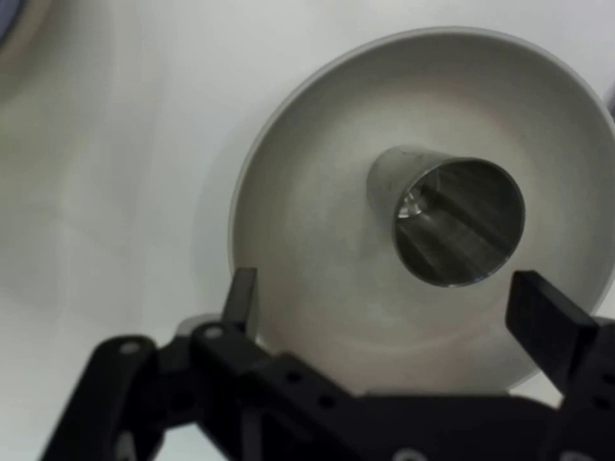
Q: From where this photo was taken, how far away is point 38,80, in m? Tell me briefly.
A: The depth is 0.254 metres.
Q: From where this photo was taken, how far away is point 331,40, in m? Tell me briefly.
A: The depth is 0.262 metres.
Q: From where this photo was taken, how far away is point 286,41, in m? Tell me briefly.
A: The depth is 0.260 metres.
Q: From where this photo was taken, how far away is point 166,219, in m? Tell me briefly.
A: The depth is 0.286 metres.
